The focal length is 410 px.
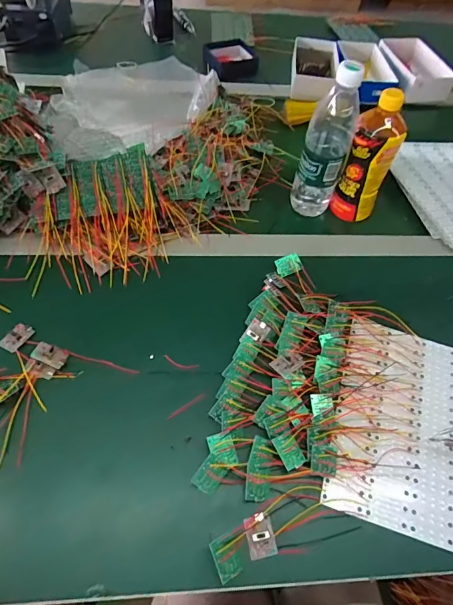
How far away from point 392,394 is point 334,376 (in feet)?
0.257

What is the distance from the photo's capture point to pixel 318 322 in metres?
0.531

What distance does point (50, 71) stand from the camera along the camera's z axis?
0.891 metres

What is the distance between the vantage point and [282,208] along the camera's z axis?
673mm

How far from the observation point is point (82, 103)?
792mm

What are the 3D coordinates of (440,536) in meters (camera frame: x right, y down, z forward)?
(0.217, 0.237, 0.418)

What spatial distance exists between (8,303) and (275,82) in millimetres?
764

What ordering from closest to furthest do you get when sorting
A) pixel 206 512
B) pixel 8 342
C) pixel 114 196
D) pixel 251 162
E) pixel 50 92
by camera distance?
1. pixel 206 512
2. pixel 8 342
3. pixel 114 196
4. pixel 251 162
5. pixel 50 92

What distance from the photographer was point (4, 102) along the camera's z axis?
0.555 meters

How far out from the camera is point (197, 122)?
752mm

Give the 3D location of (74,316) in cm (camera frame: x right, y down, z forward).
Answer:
(-19.6, 1.8, 53.0)

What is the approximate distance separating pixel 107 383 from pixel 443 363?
0.419 metres

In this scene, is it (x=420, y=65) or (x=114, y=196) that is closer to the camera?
(x=114, y=196)

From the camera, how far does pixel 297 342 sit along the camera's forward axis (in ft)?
1.690

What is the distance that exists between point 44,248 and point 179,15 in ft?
2.608

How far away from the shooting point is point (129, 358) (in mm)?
503

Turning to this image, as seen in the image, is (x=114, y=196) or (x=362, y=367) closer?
(x=362, y=367)

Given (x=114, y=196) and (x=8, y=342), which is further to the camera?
(x=114, y=196)

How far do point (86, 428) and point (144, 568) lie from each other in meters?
0.149

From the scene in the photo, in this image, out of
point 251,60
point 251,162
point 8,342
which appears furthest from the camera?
point 251,60

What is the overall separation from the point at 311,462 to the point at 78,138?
0.649 metres

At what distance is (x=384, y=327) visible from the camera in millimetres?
546

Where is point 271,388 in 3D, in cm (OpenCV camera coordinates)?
(5.1, 9.8, 47.2)
